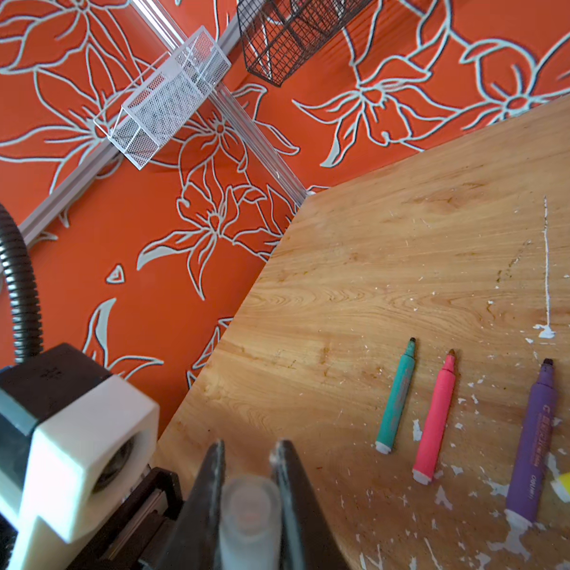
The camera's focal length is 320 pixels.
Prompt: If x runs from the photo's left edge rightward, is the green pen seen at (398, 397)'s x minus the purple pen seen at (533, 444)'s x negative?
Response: yes

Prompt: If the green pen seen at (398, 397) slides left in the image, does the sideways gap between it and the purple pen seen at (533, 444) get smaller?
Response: no

